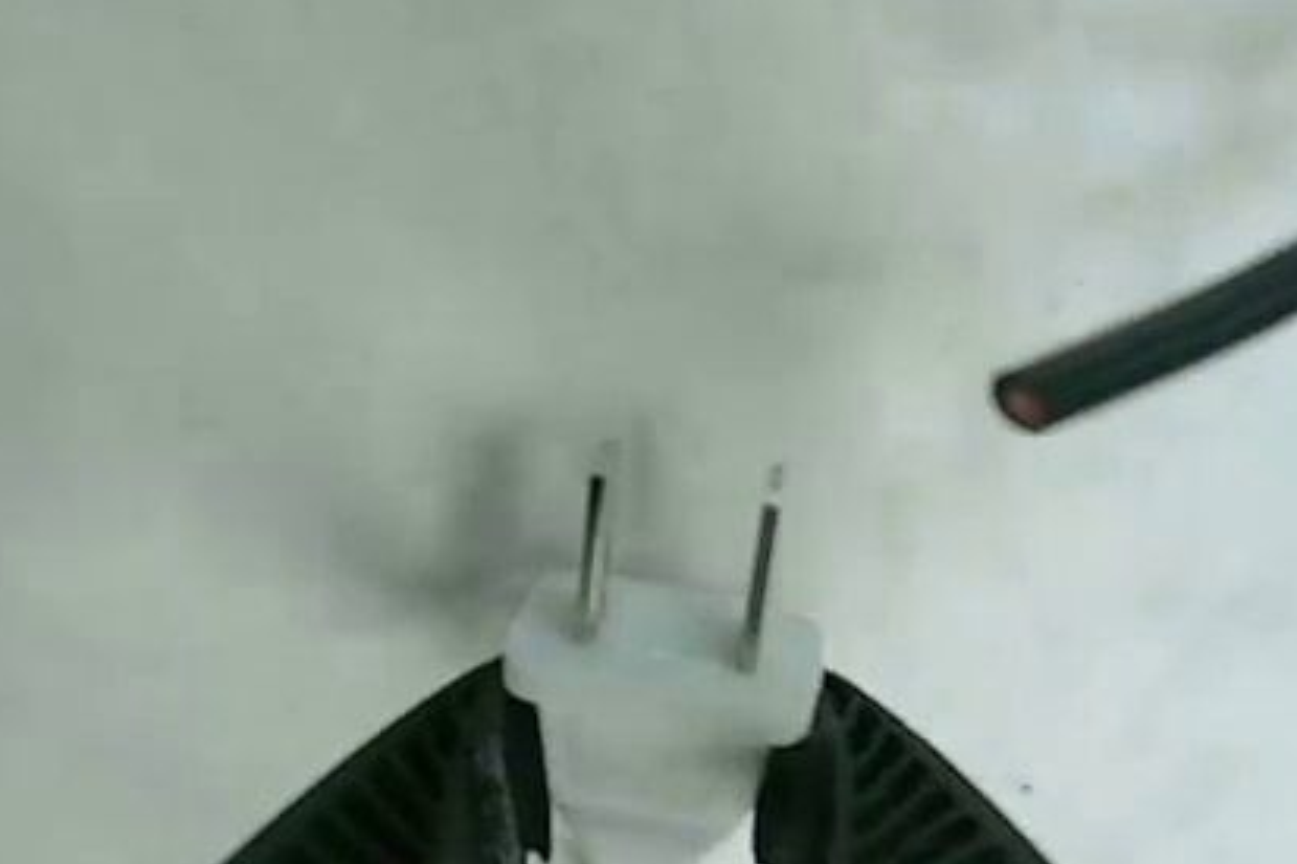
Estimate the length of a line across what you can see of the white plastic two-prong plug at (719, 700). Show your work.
Actual size ≈ 2.4 cm
Edges: (544, 743), (822, 675)
Size in the image = √((822 - 544)² + (743 - 675)²) = 286 px
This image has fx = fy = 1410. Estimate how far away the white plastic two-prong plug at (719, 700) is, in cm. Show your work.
Distance from the camera = focal length · actual size / size in the image = 1410 · 2.4 / 286 = 11.8 cm
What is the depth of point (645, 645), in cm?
11.3
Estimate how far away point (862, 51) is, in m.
0.101
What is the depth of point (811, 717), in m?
0.114
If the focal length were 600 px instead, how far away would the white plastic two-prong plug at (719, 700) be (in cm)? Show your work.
Distance from the camera = focal length · actual size / size in the image = 600 · 2.4 / 286 = 5.0 cm
